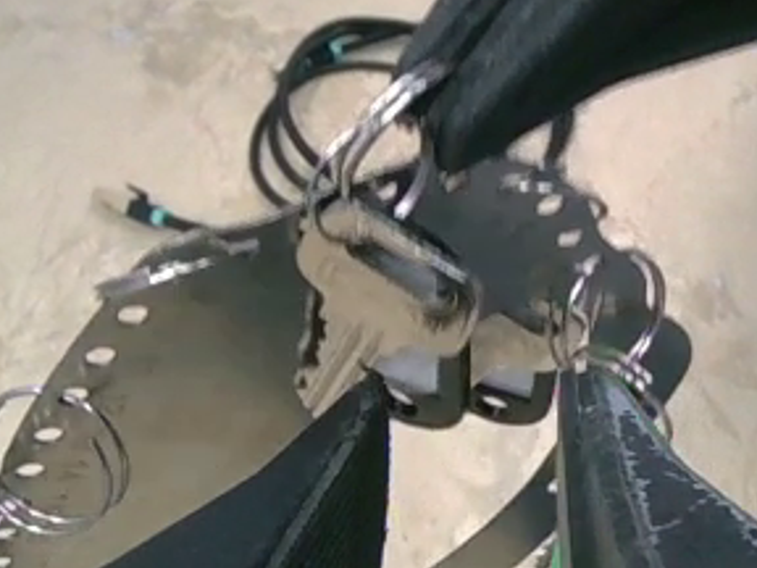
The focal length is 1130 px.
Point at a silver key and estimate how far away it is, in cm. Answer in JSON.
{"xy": [395, 287], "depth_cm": 14.1}
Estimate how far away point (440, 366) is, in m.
0.146
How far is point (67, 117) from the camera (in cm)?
63.2
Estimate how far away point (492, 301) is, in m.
0.147
